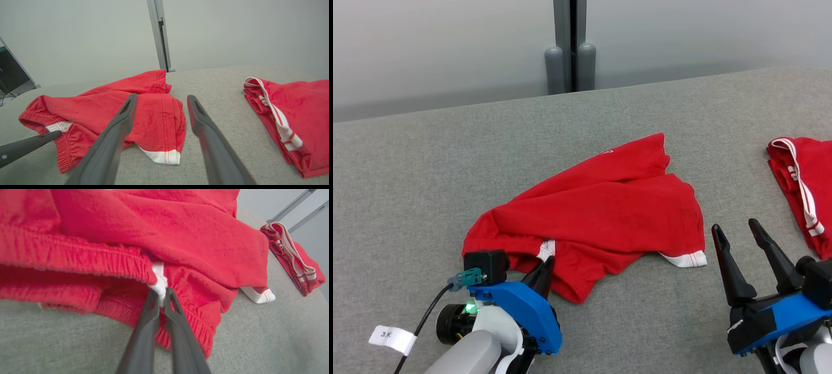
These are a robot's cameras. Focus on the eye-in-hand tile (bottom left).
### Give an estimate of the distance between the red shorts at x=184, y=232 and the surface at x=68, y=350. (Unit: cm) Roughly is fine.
Roughly 13 cm.

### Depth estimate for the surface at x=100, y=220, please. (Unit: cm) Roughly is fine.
It's roughly 9 cm from the lens.

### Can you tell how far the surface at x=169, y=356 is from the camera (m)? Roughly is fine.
0.13 m.

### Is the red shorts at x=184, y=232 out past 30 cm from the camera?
No

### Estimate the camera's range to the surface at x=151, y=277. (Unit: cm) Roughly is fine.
Somewhere near 9 cm.

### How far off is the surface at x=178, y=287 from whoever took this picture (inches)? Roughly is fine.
I'd estimate 5 in.

